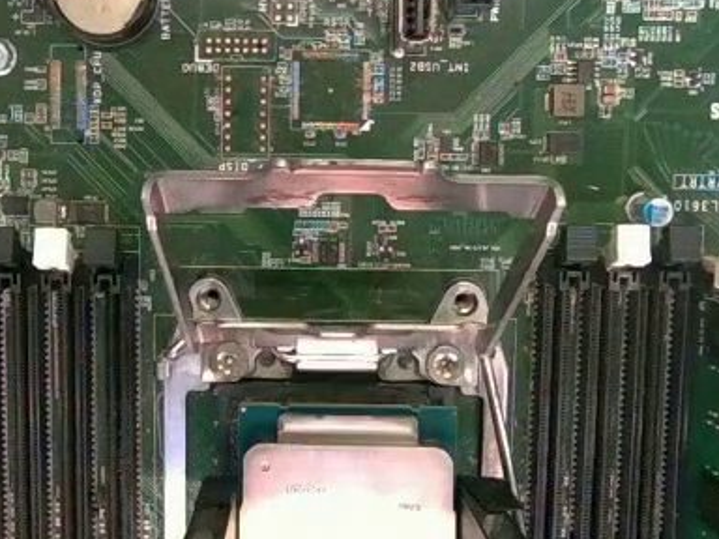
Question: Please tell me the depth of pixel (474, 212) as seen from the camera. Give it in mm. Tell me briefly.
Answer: Looking through the camera, pixel (474, 212) is about 165 millimeters away.

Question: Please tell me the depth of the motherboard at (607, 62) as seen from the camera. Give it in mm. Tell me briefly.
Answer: Looking through the camera, the motherboard at (607, 62) is about 163 millimeters away.

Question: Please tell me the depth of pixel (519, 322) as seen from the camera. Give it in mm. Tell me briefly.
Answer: Looking through the camera, pixel (519, 322) is about 168 millimeters away.

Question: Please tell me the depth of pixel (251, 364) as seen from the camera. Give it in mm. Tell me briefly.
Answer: Looking through the camera, pixel (251, 364) is about 161 millimeters away.

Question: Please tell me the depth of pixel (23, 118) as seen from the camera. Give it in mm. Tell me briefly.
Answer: Looking through the camera, pixel (23, 118) is about 155 millimeters away.

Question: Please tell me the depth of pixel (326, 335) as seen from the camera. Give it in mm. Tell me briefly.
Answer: Looking through the camera, pixel (326, 335) is about 161 millimeters away.

